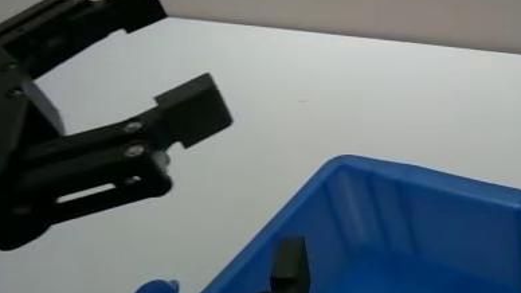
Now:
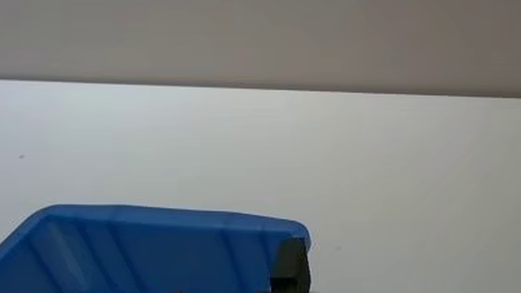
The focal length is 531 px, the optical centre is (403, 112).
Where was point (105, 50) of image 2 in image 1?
[376, 6]
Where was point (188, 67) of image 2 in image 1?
[454, 28]
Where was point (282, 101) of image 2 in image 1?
out of view
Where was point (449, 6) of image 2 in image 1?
out of view
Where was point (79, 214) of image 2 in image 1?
[371, 168]
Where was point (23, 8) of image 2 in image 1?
out of view
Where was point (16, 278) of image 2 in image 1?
[314, 221]
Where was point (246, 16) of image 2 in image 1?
out of view
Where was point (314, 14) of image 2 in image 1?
out of view
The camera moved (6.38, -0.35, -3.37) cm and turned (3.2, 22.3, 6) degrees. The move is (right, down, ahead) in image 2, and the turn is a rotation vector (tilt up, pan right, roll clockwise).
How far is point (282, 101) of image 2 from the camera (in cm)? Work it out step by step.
Match in image 1: out of view, so can't triangulate
Depth ≈ 55.2 cm
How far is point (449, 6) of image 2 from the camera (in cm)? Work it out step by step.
Match in image 1: out of view, so can't triangulate
Depth ≈ 50.2 cm
